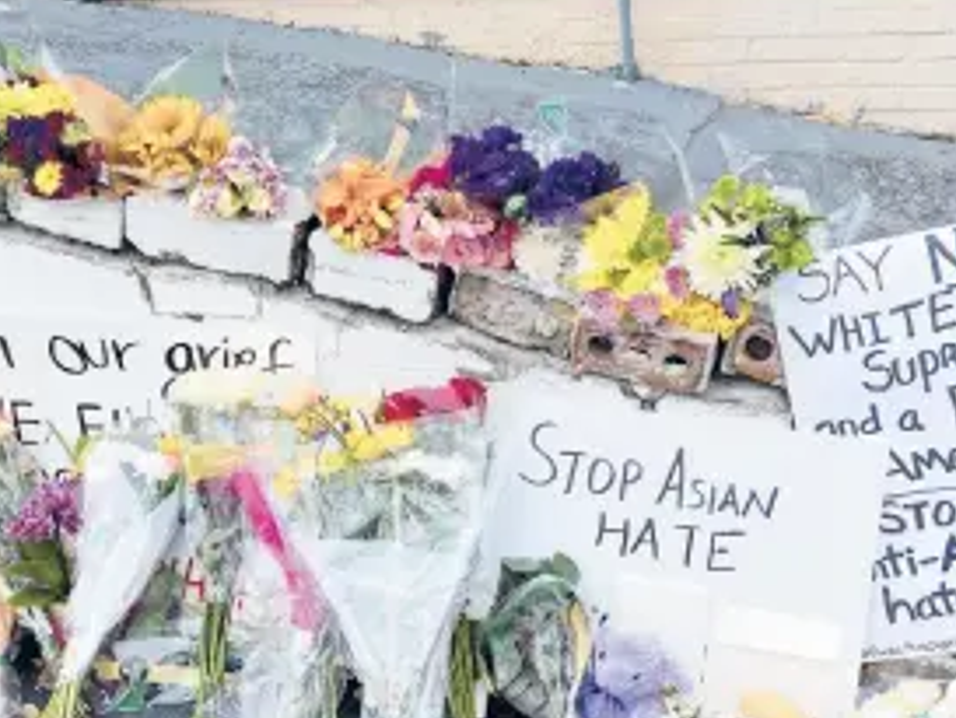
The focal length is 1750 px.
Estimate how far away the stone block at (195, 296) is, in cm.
318.2
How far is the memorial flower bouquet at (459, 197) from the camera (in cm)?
294.5
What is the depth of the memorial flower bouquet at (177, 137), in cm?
314.6
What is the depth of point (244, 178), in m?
3.092
